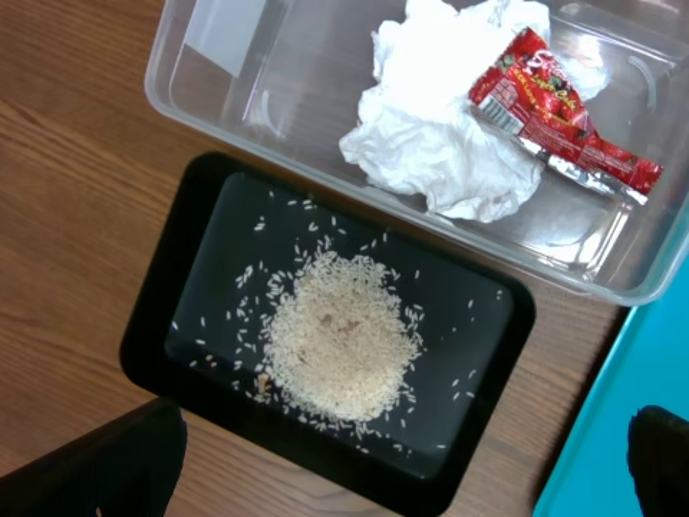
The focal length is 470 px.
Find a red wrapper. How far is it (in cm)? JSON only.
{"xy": [524, 95], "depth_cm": 31.3}
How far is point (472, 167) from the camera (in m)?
0.328
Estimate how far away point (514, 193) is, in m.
0.328
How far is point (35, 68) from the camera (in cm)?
39.6
